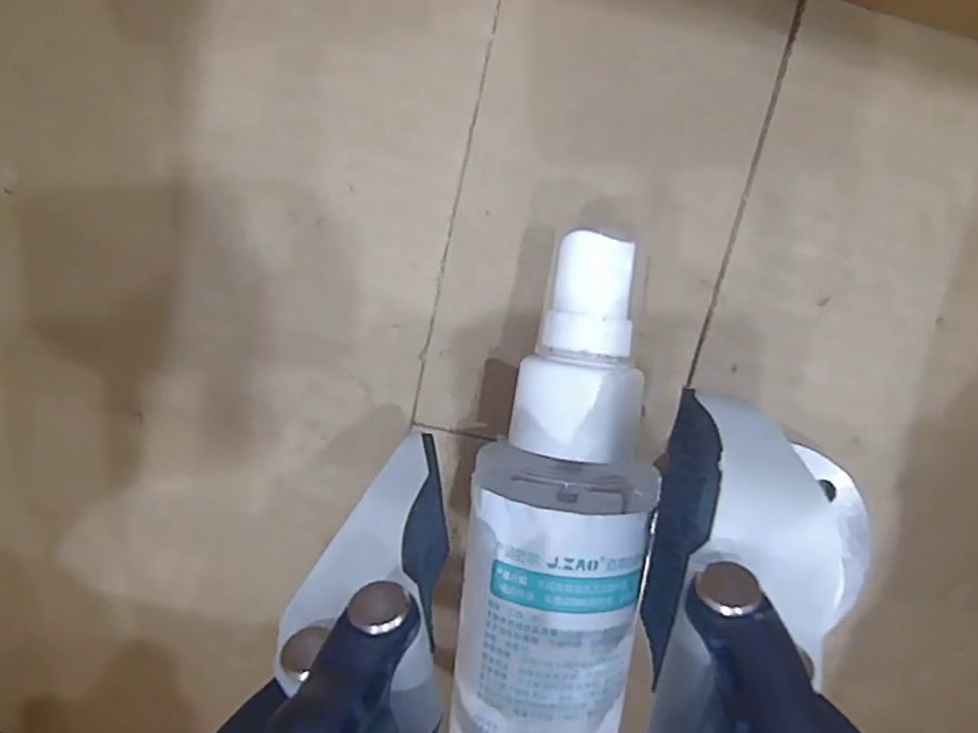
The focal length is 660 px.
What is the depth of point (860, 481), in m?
0.158
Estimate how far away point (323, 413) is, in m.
0.149
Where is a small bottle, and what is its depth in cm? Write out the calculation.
Position in the image: (564, 501)
Endpoints: (467, 536), (644, 565)
Apparent span = sqrt((644 - 467)^2 + (565 - 536)^2) = 179 px
Physical span: about 3.2 cm
Distance from the camera = focal length * physical span / apparent span = 660 * 3.2 / 179 = 11.8 cm
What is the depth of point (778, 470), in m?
0.105
